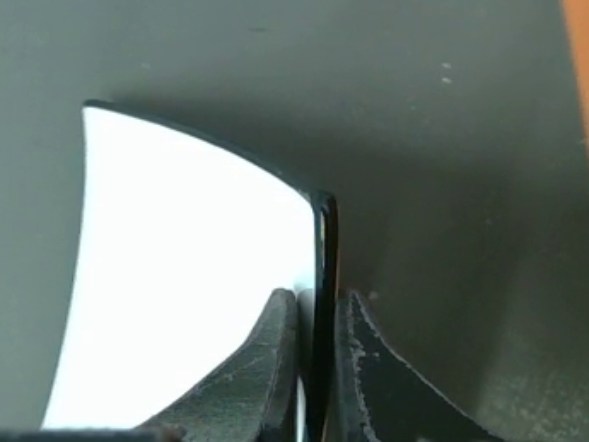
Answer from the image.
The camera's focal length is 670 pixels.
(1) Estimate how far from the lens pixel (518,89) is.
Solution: about 0.224 m
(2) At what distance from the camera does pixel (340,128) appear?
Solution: about 0.257 m
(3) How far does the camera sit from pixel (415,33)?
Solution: about 0.242 m
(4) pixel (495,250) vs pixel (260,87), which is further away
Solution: pixel (260,87)
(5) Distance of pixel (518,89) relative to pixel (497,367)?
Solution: about 0.096 m
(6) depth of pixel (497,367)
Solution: about 0.227 m
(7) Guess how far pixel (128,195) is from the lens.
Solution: about 0.291 m
